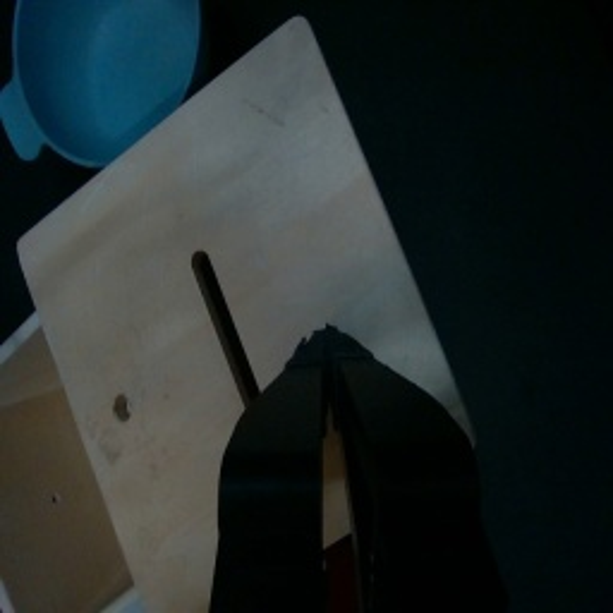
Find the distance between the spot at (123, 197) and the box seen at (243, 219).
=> 57 millimetres.
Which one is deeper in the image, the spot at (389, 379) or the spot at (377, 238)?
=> The spot at (377, 238).
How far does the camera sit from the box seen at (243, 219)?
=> 160 millimetres.
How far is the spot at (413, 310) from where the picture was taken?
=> 149 millimetres.
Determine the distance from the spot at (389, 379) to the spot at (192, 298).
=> 96 millimetres.
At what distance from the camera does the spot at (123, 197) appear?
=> 168 millimetres.
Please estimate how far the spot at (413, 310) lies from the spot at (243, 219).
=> 76 millimetres.
